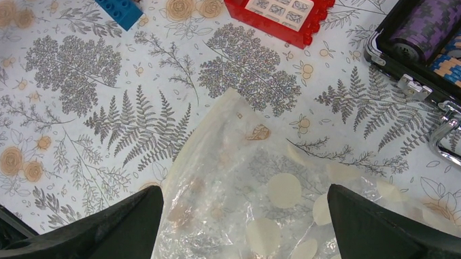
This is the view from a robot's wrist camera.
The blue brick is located 33 centimetres from the end effector's fingertips.
